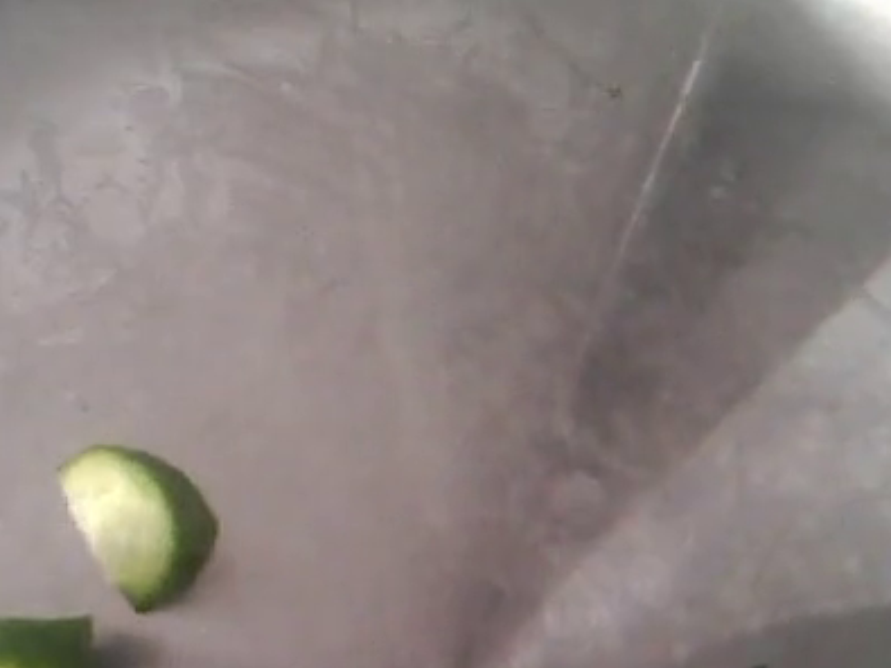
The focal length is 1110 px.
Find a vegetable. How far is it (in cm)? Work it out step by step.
Location: (145, 520)
Opposite edges: (98, 447), (188, 588)
Apparent span = sqrt((188 - 98)^2 + (588 - 447)^2) = 167 px
Real span ≈ 2.4 cm
Distance from the camera = focal length * real span / apparent span = 1110 * 2.4 / 167 = 16.0 cm
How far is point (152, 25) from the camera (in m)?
0.170
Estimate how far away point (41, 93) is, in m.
0.168
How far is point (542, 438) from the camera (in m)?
0.157
